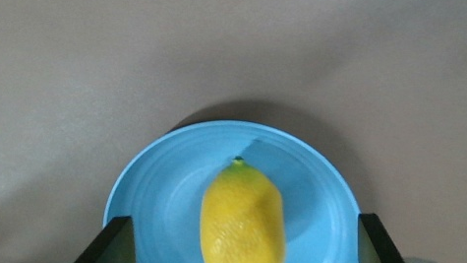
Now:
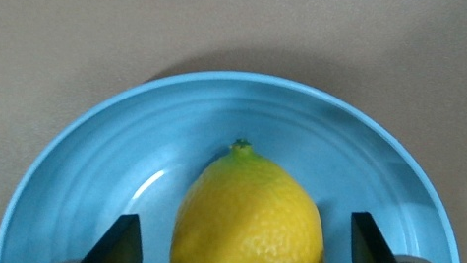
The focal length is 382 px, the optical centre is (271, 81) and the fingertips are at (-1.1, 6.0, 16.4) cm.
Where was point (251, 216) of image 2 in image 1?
[242, 199]
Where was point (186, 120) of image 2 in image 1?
[207, 143]
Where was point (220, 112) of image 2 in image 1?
[227, 139]
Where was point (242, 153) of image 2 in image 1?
[238, 164]
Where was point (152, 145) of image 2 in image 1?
[188, 155]
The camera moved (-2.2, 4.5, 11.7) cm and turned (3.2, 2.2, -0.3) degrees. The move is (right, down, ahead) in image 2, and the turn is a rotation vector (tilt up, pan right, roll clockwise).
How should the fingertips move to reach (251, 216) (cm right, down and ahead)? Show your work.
Same point in image 1: (242, 199)
Lens distortion: small
Corrected for the turn = (242, 199) rotated by (-3.2, -2.2, 0.3) degrees = (226, 223)
Parallax in x = 226 − 251 = -25 px
Pixels from centre = 226 − 271 = -45 px
Depth = (focal length × move right − pixels from centre × move ahead) / parallax = (382 × (-2.2) − (-45) × 11.7) / (-25) = (-840.4 − (-526.5)) / (-25) = -313.9 / (-25) = 12.6 cm
Right of the camera = (x − centre x) × depth / focal length = (251 − 271) × 12.6 / 382 = -0.7 cm
Down from the camera = (y − centre y) × depth / focal length = (216 − 81) × 12.6 / 382 = 4.5 cm
From the fingertips = (right, down, depth) − fingertips = (-0.7, 4.5, 12.6) − (-1.1, 6.0, 16.4) = (0.4, -1.5, -3.8) cm
Between the fingers? no
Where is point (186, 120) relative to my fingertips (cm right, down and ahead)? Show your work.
Same point in image 1: (207, 143)
Lens distortion: small
Corrected for the turn = (207, 143) rotated by (-3.2, -2.2, 0.3) degrees = (191, 165)
Parallax in y = 165 − 120 = 45 px
Pixels from centre = 165 − 81 = 84 px
Depth = (focal length × move down − pixels from centre × move ahead) / parallax = (382 × 4.5 − 84 × 11.7) / 45 = (1719 − 982.8) / 45 = 736.2 / 45 = 16.4 cm
Right of the camera = (x − centre x) × depth / focal length = (186 − 271) × 16.4 / 382 = -3.6 cm
Down from the camera = (y − centre y) × depth / focal length = (120 − 81) × 16.4 / 382 = 1.7 cm
From the fingertips = (right, down, depth) − fingertips = (-3.6, 1.7, 16.4) − (-1.1, 6.0, 16.4) = (-2.5, -4.3, 0.0) cm
Between the fingers? no
